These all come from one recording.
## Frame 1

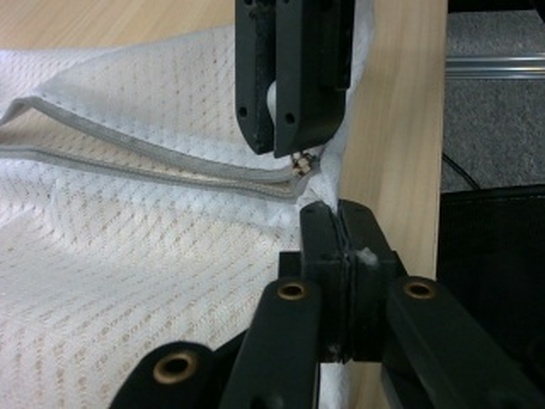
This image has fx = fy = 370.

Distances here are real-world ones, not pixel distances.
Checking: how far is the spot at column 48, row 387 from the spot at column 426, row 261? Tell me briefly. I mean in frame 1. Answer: approx 0.12 meters
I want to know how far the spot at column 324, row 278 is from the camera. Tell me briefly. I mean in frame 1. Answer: Somewhere near 0.07 meters.
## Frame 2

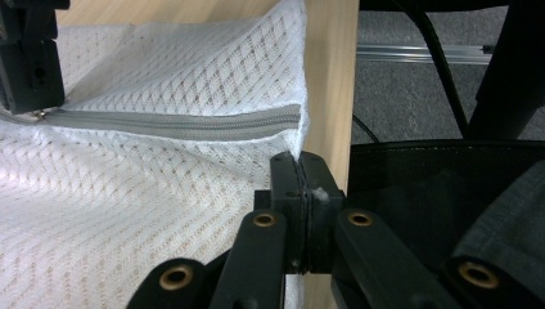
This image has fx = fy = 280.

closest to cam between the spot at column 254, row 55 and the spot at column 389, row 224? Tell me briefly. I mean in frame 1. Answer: The spot at column 254, row 55, it seems.
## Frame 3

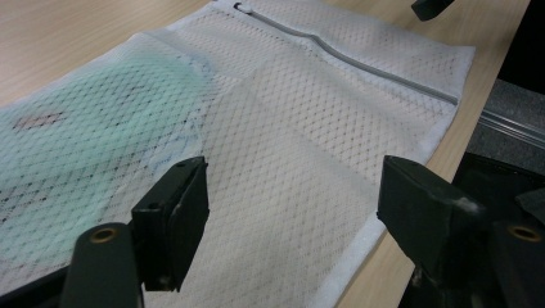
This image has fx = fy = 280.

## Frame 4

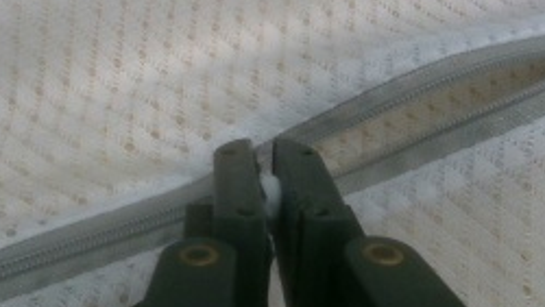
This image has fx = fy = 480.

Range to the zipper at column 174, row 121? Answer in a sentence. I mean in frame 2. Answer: I'd say 0.14 meters.
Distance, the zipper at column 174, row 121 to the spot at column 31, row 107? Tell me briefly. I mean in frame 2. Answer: Roughly 0.08 meters.
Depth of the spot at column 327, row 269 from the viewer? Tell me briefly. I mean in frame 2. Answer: 0.08 meters.
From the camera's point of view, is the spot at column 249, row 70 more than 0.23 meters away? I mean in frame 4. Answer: no
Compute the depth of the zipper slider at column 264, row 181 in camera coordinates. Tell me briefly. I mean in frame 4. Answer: Estimated at 0.09 meters.
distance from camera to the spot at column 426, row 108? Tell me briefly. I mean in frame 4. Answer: 0.12 meters.
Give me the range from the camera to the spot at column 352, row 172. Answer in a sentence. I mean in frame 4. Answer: The camera is 0.11 meters from the spot at column 352, row 172.
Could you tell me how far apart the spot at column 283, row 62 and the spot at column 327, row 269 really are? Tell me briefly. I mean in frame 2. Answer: Roughly 0.11 meters.
